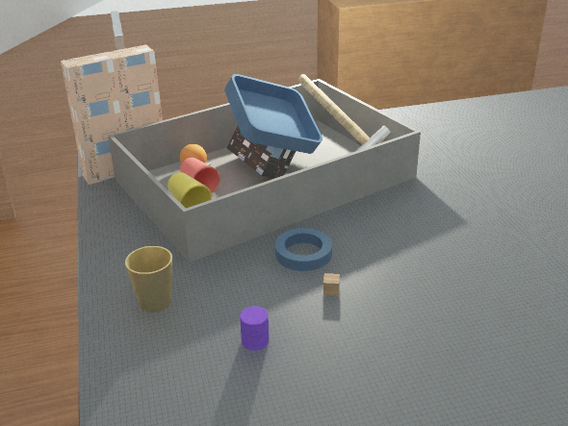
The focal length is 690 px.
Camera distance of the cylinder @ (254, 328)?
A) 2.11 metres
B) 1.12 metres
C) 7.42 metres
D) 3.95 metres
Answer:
B) 1.12 metres
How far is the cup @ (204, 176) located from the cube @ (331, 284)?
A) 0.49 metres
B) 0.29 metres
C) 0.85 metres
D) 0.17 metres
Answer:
A) 0.49 metres
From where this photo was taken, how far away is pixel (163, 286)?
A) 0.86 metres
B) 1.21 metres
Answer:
B) 1.21 metres
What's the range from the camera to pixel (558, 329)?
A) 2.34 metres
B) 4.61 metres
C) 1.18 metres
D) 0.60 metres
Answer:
C) 1.18 metres
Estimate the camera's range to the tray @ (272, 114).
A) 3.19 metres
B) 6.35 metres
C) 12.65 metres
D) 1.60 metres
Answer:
D) 1.60 metres
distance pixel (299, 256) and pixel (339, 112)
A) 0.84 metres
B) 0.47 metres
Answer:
B) 0.47 metres
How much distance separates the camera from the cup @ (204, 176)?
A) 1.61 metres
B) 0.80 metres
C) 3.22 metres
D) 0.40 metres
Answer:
A) 1.61 metres
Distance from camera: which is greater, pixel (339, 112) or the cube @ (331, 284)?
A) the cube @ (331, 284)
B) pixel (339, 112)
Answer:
B) pixel (339, 112)
